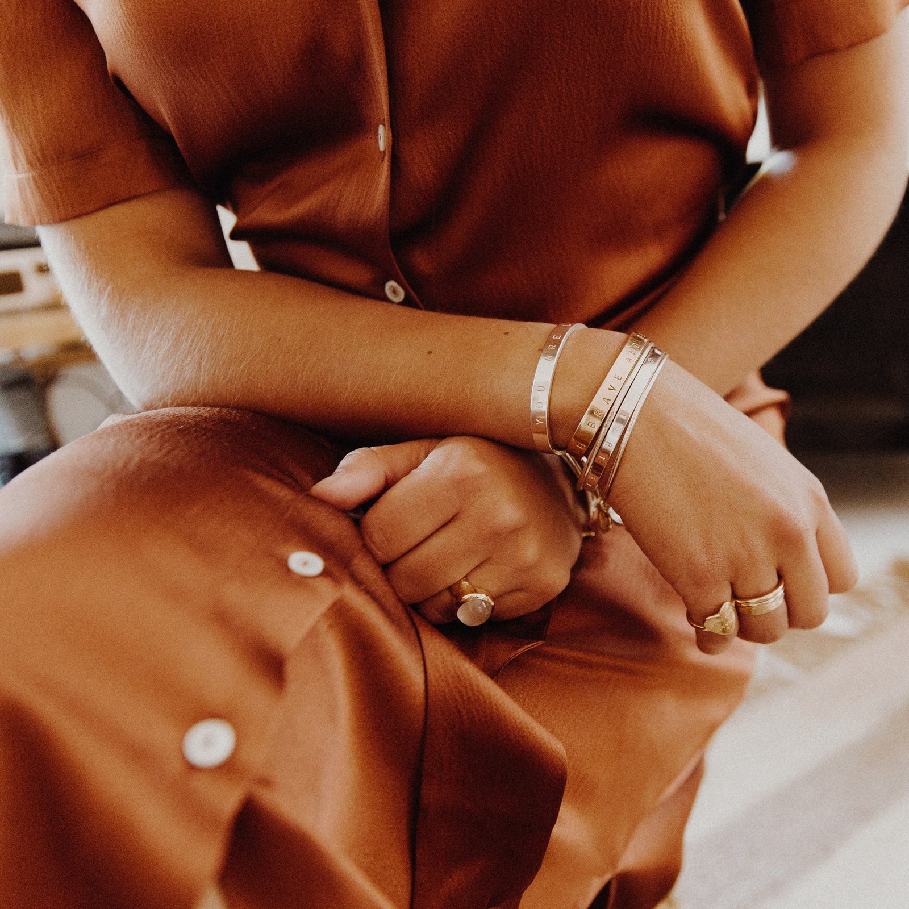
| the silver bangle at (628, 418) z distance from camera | 0.379 meters. |
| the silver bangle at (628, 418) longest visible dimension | 0.060 meters. |
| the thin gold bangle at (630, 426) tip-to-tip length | 0.059 meters. |
